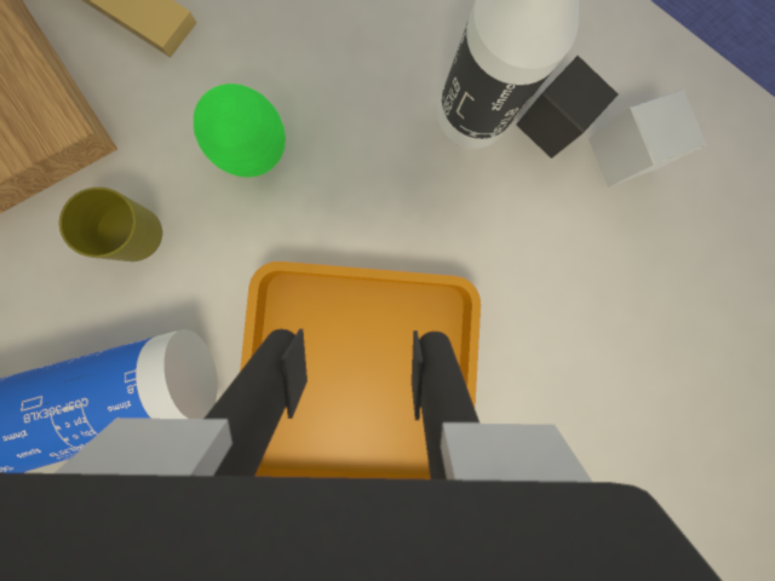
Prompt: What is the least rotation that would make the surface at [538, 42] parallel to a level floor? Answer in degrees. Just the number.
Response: 57

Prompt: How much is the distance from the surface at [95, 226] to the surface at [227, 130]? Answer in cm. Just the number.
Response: 12.6

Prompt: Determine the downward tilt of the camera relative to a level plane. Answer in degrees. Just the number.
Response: 85

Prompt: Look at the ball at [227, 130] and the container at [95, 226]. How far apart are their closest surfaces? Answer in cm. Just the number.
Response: 5.6

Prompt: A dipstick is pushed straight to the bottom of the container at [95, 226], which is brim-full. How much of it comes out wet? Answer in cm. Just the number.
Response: 2.5

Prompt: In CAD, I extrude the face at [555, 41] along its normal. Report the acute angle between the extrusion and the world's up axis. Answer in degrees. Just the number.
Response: 57

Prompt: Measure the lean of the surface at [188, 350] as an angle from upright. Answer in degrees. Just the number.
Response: 0

